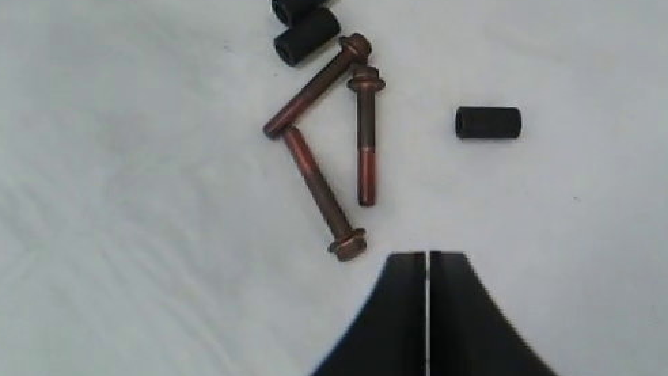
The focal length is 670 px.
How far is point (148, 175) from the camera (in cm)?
32.9
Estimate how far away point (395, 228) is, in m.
0.347
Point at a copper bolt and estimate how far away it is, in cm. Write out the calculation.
Location: (355, 45)
Edge pixels: (267, 136), (365, 38)
Size in pixels = sqrt((365 - 267)^2 + (136 - 38)^2) = 139 px
Physical size: about 7.4 cm
Depth = focal length * physical size / size in pixels = 670 * 7.4 / 139 = 35.7 cm
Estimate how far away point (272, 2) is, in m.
0.360
